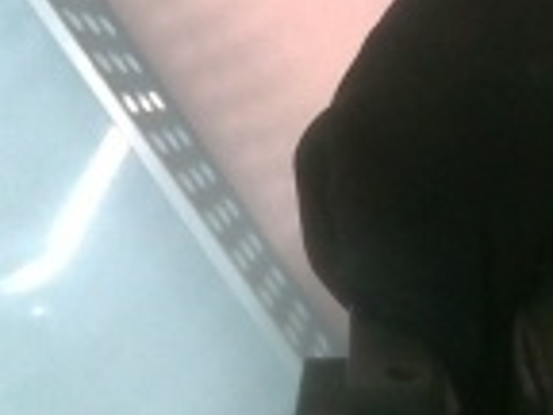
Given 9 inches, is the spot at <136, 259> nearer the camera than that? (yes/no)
no
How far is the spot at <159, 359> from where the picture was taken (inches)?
approx. 13.3 inches
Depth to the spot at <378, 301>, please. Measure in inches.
approx. 3.8 inches
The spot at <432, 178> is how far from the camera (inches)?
approx. 4.1 inches
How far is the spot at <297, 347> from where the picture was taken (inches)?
approx. 10.2 inches
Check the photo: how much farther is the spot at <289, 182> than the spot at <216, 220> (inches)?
approx. 2.3 inches
